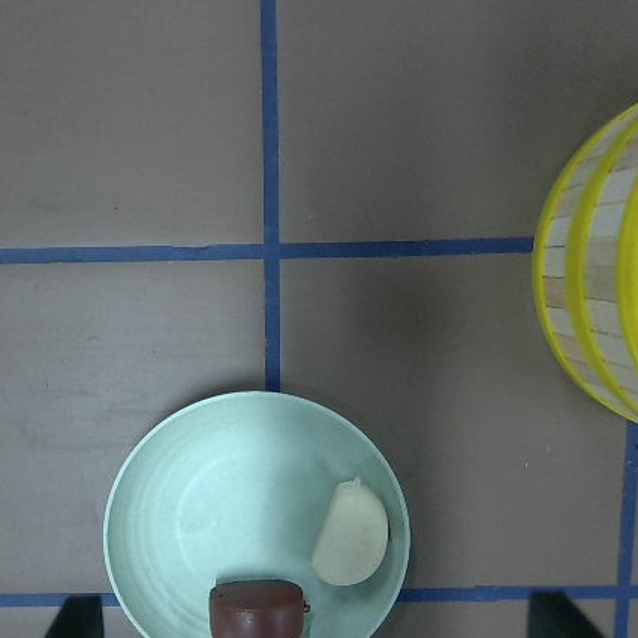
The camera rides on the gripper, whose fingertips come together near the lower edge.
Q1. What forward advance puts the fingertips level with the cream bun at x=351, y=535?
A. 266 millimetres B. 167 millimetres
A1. A

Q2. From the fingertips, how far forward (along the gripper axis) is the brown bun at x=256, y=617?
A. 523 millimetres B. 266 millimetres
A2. B

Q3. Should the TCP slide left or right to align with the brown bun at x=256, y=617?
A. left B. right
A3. A

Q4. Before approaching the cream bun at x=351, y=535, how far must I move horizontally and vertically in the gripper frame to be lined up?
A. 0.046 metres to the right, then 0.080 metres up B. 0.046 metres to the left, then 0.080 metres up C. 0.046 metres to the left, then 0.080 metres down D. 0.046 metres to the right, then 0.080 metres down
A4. D

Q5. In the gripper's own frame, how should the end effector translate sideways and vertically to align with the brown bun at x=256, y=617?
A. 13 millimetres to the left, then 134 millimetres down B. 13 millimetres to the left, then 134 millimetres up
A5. A

